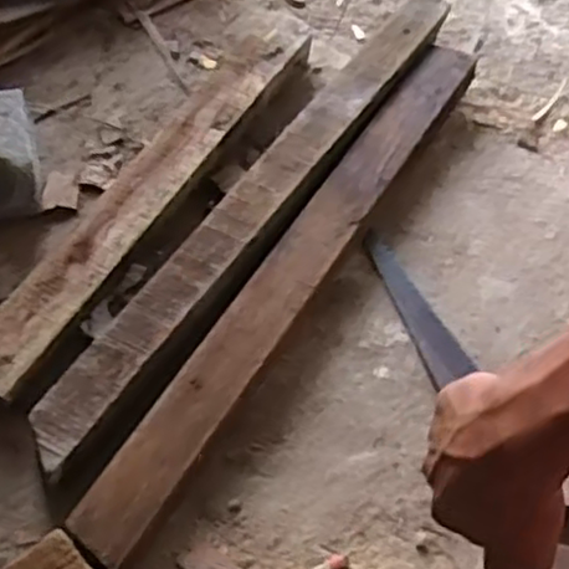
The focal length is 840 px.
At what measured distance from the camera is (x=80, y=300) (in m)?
0.791

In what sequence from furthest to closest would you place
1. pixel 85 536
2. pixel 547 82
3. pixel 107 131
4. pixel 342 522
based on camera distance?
1. pixel 547 82
2. pixel 107 131
3. pixel 342 522
4. pixel 85 536

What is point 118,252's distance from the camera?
2.716 ft

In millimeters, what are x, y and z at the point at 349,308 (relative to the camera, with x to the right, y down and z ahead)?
(64, 26, 857)

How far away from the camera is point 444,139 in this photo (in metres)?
1.014

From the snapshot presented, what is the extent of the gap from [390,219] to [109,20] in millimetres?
469

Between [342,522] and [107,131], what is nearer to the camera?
[342,522]

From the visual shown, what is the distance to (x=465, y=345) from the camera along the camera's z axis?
2.743 ft

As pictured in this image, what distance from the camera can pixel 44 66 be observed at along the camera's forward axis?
106.8 centimetres

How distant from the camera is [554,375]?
15.18 inches

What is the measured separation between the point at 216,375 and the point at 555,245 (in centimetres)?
39.8

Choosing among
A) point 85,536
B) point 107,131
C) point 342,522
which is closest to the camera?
point 85,536

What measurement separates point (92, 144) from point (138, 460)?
1.363ft

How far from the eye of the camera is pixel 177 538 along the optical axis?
27.63 inches

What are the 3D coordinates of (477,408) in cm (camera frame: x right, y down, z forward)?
(9.5, 6.2, 42.7)

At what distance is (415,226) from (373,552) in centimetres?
36.4

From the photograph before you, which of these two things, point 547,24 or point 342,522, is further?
point 547,24

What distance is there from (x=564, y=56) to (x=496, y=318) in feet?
1.548

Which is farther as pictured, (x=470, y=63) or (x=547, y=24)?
(x=547, y=24)

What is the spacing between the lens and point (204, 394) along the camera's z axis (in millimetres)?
738

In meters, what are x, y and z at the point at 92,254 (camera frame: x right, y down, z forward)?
(-0.190, -0.030, 0.825)

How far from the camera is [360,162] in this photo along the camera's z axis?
91.6 centimetres

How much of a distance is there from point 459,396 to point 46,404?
0.395m
